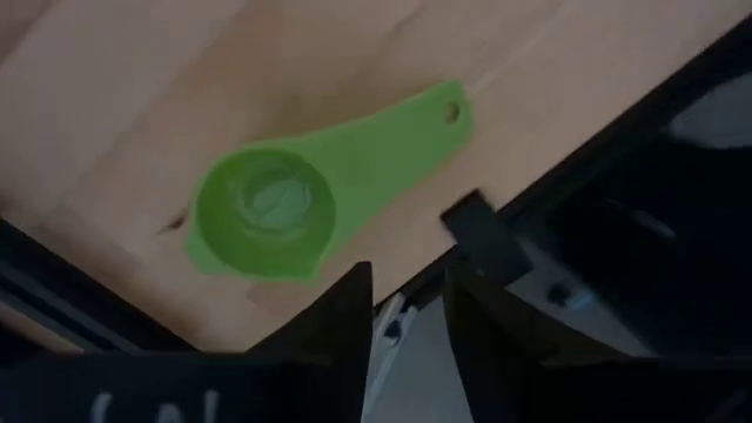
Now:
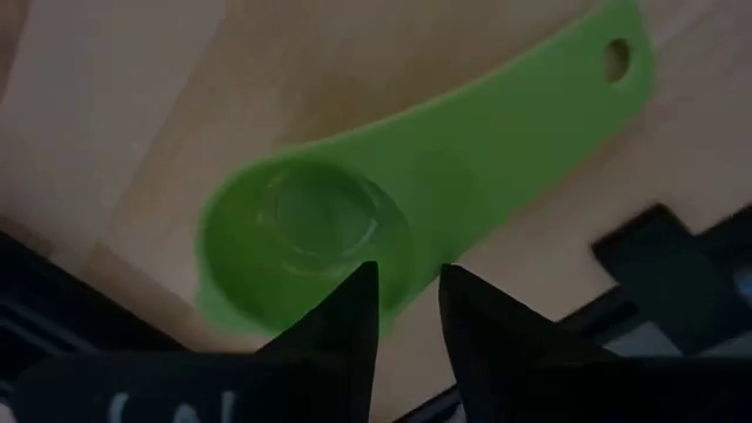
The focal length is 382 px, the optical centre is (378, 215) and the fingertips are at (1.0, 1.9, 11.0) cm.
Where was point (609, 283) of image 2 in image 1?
[451, 243]
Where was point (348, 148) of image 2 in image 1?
[304, 147]
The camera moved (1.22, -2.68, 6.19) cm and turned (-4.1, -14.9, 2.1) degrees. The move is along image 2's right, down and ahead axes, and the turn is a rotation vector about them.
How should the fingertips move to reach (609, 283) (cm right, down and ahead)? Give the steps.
Same point in image 1: (451, 243)
Lens distortion: small
Without the rotation = (451, 243) rotated by (4.1, 14.9, -2.1) degrees = (562, 212)
Shift in y = 212 - 283 = -71 px
Pixels from centre = 212 - 215 = -3 px
Depth = (focal length * move down - pixels from centre * move ahead) / shift = (382 * (-2.68) - (-3) * 6.19) / (-71) = (-1023.76 - (-18.57)) / (-71) = -1005.19 / (-71) = 14.2 cm
Right of the camera = (x - centre x) * depth / focal length = (609 - 378) * 14.2 / 382 = 8.6 cm
Down from the camera = (y - centre y) * depth / focal length = (283 - 215) * 14.2 / 382 = 2.5 cm
Offset = (right, down, depth) - fingertips = (8.6, 2.5, 14.2) - (1.0, 1.9, 11.0) = (7.6, 0.6, 3.2) cm
Between the fingers? no
